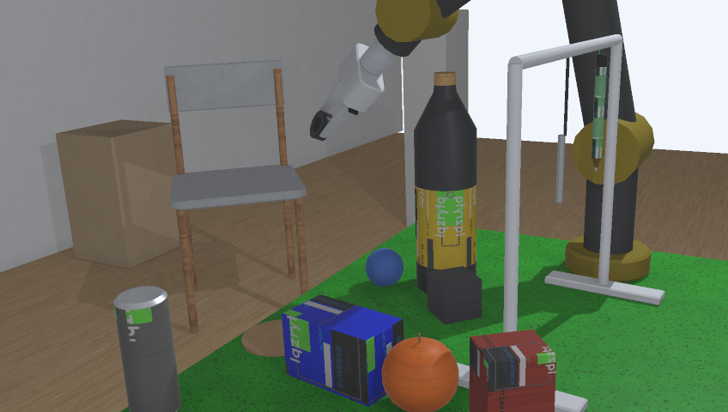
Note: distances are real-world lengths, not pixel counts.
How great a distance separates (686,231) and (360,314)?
2.81 meters

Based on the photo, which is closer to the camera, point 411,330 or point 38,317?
point 411,330

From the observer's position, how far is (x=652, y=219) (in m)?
3.40

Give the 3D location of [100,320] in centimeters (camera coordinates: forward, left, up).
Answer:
(254.7, 92.8, -40.4)

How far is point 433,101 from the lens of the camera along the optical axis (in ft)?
3.23

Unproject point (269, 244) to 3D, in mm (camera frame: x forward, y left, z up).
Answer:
(3272, 426, -173)

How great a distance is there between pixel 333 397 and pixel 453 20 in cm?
63.8

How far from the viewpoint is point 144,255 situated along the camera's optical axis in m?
3.10

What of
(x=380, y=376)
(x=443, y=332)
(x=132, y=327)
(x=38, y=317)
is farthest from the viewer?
(x=38, y=317)

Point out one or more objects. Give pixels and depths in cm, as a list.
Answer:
- can [148, 349]: 72.2 cm
- box [340, 347]: 76.5 cm

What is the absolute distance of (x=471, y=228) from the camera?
101.9cm

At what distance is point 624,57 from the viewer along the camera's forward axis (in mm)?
1016

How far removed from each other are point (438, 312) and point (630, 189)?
34.2cm

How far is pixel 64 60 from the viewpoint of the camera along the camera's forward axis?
319.6 cm

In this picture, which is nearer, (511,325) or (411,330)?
(511,325)

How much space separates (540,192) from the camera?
3.92 metres

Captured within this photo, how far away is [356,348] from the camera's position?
0.75m

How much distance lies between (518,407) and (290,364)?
0.39m
